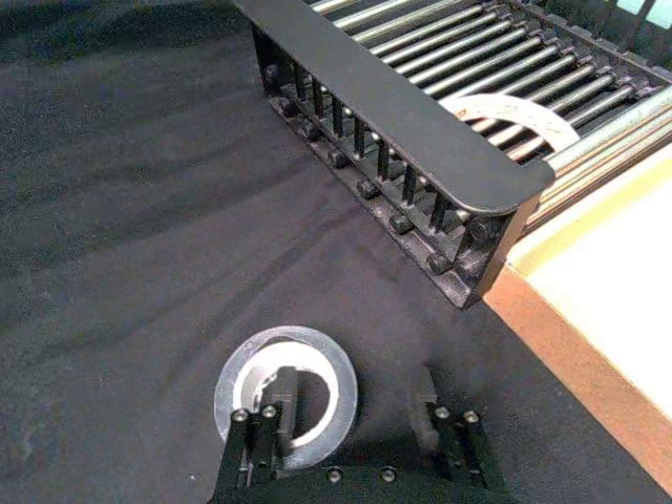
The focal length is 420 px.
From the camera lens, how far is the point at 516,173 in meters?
0.144

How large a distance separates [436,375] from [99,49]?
1.310ft

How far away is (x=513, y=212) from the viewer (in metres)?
0.143

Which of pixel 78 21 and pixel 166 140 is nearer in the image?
pixel 166 140

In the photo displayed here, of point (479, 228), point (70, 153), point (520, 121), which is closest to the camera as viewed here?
point (479, 228)

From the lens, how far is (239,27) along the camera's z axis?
0.378m

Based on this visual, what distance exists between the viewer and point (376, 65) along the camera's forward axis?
0.186 m

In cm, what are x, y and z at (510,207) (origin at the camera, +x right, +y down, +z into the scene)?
(5.7, -1.7, 13.6)

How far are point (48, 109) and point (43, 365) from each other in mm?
224

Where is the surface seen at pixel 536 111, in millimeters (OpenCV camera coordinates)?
(125, -93, 260)

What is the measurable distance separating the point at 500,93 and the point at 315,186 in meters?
0.147

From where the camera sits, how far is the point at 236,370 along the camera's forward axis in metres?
0.186

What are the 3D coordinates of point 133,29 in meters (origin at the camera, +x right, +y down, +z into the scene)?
(-0.193, -0.216, 0.386)

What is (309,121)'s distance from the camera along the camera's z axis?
281 millimetres

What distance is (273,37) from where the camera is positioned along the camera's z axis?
0.205 m

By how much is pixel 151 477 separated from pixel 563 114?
0.323 metres

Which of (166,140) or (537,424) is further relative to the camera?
(166,140)

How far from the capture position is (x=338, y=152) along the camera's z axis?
0.849ft

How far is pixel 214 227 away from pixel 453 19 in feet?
0.872

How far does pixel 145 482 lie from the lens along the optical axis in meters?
0.175

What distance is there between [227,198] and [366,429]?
162mm

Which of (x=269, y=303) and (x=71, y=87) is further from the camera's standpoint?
(x=71, y=87)

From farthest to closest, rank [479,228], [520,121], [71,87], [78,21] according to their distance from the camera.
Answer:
[78,21], [71,87], [520,121], [479,228]
